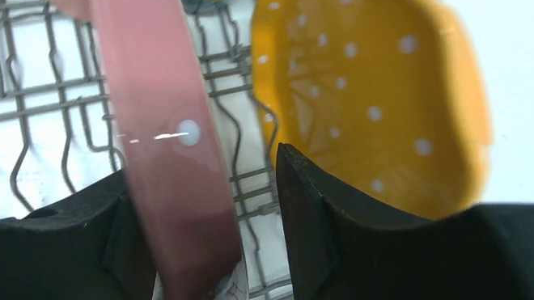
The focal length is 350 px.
Question: Compared with panning right, does panning the camera left carry less or more chance of the scalloped yellow plate at pixel x=367, y=82 blocking the middle of the view?
Answer: less

Question: If the dish rack at pixel x=0, y=110 had to be moved to sit on the centre marker, should it go left or right?
Answer: right

